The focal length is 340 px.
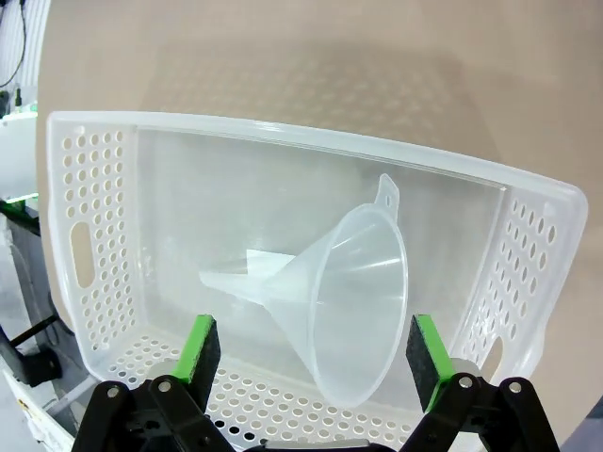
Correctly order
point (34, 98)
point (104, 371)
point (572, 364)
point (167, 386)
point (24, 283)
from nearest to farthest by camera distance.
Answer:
point (167, 386)
point (572, 364)
point (104, 371)
point (34, 98)
point (24, 283)

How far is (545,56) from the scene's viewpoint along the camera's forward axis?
0.138 m

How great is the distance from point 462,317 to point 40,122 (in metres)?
0.426

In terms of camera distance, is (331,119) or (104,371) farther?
(104,371)

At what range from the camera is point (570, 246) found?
102 millimetres

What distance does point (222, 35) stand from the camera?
0.630ft

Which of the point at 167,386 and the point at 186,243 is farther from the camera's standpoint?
the point at 186,243

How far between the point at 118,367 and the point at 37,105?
0.929 ft

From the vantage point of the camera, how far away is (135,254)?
270 mm

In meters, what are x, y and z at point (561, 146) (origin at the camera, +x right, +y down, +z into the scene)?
(0.145, -0.049, 0.150)

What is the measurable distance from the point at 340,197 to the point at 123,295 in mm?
206

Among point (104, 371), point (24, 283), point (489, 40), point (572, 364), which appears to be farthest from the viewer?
point (24, 283)

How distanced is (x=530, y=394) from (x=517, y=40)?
17.3 centimetres

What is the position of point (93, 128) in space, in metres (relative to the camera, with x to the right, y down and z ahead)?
(-0.145, -0.072, 0.196)

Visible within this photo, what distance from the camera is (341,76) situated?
7.08 inches

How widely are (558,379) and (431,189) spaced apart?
0.579ft

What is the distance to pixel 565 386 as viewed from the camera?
18.6 cm

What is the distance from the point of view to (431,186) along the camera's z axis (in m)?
0.183

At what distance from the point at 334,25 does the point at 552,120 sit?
0.444 ft

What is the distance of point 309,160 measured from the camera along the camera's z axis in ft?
0.659

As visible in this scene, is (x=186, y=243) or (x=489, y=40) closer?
(x=489, y=40)

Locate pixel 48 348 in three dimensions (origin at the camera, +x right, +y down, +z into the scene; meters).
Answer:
(-2.059, 0.936, 2.087)

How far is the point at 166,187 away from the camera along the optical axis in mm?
240
